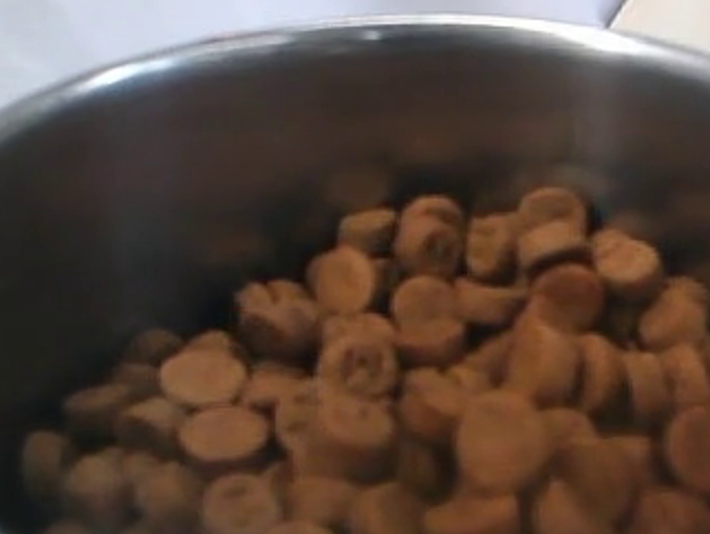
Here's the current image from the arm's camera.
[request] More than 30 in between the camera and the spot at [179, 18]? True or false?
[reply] false
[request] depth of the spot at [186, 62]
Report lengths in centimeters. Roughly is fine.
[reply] 13 cm
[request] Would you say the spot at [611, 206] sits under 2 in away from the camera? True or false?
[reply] false
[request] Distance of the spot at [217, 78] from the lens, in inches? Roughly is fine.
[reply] 5 in
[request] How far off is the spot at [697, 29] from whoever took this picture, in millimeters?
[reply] 516 mm
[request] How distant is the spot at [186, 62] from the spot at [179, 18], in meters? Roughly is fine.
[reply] 0.26 m
